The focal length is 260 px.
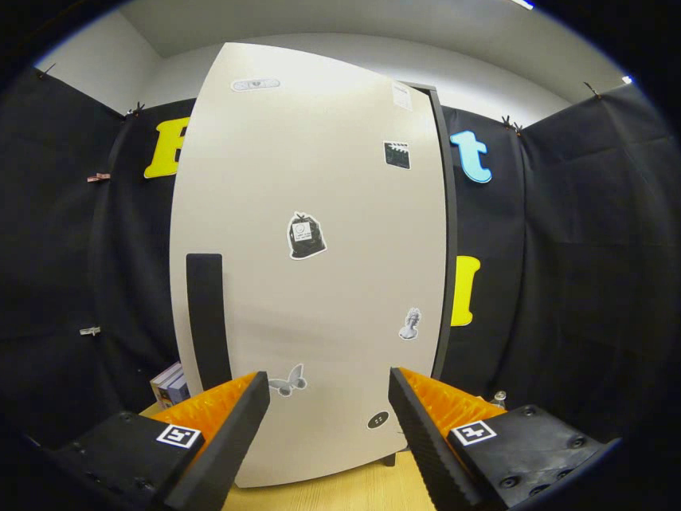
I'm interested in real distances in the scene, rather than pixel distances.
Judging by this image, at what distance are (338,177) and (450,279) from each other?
0.673ft

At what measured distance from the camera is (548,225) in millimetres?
729

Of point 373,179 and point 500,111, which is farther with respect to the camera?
point 500,111

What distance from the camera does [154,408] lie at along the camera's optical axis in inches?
19.51

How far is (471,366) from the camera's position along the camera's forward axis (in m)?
0.845

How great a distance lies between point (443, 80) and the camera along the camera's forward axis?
2.687 ft

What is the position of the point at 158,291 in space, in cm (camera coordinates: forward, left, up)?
(73.0, 62.0, -13.6)

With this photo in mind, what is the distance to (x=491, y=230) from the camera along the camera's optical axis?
0.832 meters

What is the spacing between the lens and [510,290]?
2.754 feet

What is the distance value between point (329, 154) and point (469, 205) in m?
0.745

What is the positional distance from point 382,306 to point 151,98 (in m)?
1.386

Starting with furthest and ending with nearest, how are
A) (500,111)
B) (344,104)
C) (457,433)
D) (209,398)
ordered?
(500,111), (344,104), (209,398), (457,433)

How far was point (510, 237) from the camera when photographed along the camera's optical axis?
83.4 cm

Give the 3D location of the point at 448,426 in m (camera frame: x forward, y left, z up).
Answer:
(0.075, -0.044, -0.076)

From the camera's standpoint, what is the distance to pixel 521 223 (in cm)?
83.5

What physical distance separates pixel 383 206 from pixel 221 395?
0.813 feet

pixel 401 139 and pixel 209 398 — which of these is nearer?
pixel 209 398

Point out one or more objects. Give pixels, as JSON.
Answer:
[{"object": "butterfly", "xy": [291, 383]}, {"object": "cabinet", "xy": [307, 286]}, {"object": "dark vertical handle", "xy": [207, 317]}, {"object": "light wooden floor", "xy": [324, 505]}]
